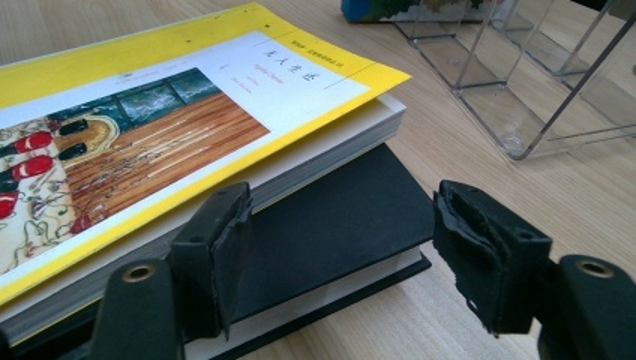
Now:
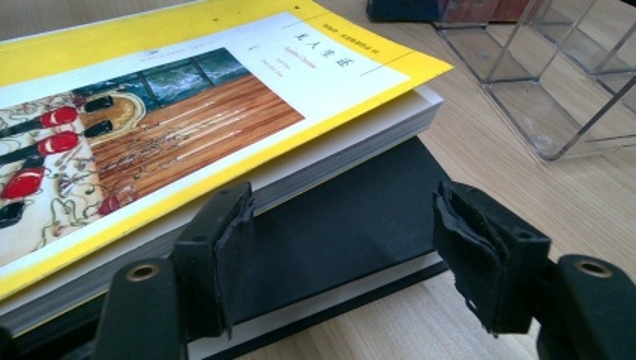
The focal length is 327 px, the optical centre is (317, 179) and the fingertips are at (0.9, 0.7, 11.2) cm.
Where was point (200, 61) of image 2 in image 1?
[173, 81]
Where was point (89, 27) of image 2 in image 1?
[65, 54]
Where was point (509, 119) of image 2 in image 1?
[479, 122]
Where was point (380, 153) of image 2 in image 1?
[349, 161]
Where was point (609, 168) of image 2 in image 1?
[575, 164]
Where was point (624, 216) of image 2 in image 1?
[590, 209]
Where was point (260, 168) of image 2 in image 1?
[226, 182]
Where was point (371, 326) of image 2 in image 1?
[351, 328]
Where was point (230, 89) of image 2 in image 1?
[201, 107]
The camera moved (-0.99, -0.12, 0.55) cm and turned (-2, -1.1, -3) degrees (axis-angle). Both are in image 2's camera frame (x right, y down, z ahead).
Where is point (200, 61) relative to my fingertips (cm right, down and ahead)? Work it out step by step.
Same point in image 1: (173, 81)
Lens distortion: small
Corrected for the turn = (173, 81) rotated by (2, 1.1, 3) degrees = (184, 62)
Disparity in x = 184 - 200 = -16 px
Pixels from centre = 184 - 317 = -133 px
Depth = (focal length * move right - pixels from centre * move ahead) / disparity = (327 * (-0.99) - (-133) * 0.55) / (-16) = (-323.73 - (-73.15)) / (-16) = -250.58 / (-16) = 15.7 cm
Right of the camera = (x - centre x) * depth / focal length = (200 - 317) * 15.7 / 327 = -5.6 cm
Down from the camera = (y - centre y) * depth / focal length = (61 - 179) * 15.7 / 327 = -5.7 cm
Offset = (right, down, depth) - fingertips = (-5.6, -5.7, 15.7) - (0.9, 0.7, 11.2) = (-6.5, -6.4, 4.5) cm
Would the fingertips close on that exact spot? no
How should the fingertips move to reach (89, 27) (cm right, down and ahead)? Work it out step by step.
Same point in image 1: (65, 54)
Lens distortion: small
Corrected for the turn = (65, 54) rotated by (2, 1.1, 3) degrees = (78, 30)
Disparity in x = 78 - 89 = -11 px
Pixels from centre = 78 - 317 = -239 px
Depth = (focal length * move right - pixels from centre * move ahead) / disparity = (327 * (-0.99) - (-239) * 0.55) / (-11) = (-323.73 - (-131.45)) / (-11) = -192.28 / (-11) = 17.5 cm
Right of the camera = (x - centre x) * depth / focal length = (89 - 317) * 17.5 / 327 = -12.2 cm
Down from the camera = (y - centre y) * depth / focal length = (27 - 179) * 17.5 / 327 = -8.1 cm
Offset = (right, down, depth) - fingertips = (-12.2, -8.1, 17.5) - (0.9, 0.7, 11.2) = (-13.1, -8.8, 6.3) cm
Would the fingertips close on that exact spot? no
